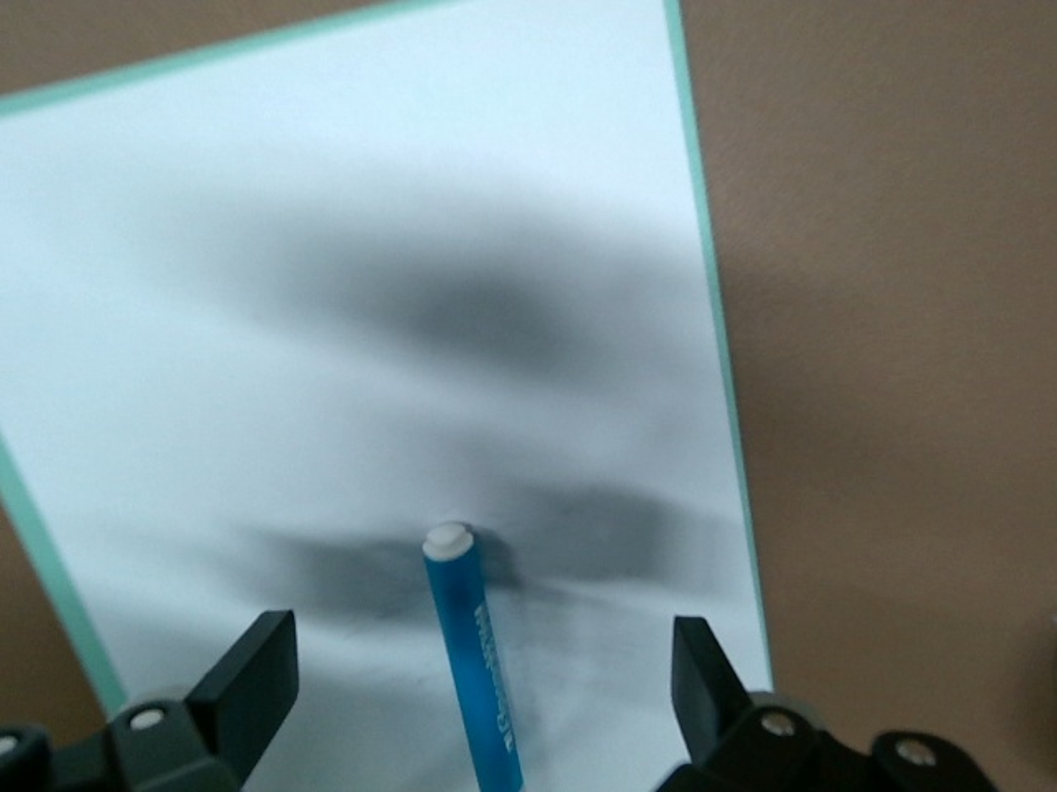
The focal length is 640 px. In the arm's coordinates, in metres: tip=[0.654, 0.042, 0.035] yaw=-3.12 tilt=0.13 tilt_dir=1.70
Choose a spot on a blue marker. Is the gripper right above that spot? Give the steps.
Blue marker: at (453, 561)
Spot straight below the gripper: (494, 562)
Error right in the picture ≈ -0.012 m
Error up in the picture ≈ 0.007 m
Picture right, in the arm's axes = (cos(yaw), sin(yaw)) = (cos(-3.12), sin(-3.12)) = (-1.000, -0.022)
Picture up, in the arm's axes = (-sin(yaw), cos(yaw)) = (0.022, -1.000)
Move = error right × picture right + error up × picture up = -0.012 × (-1.000, -0.022) + 0.007 × (0.022, -1.000) = (0.012, -0.007) m
New position = tip + move = (0.654, 0.042) + (0.012, -0.007) = (0.666, 0.035) m
Length of the move = √(0.012² + (-0.007)²) = 0.014 m
Lined up (within 0.02 m)? 0.014 < 0.02, so yes
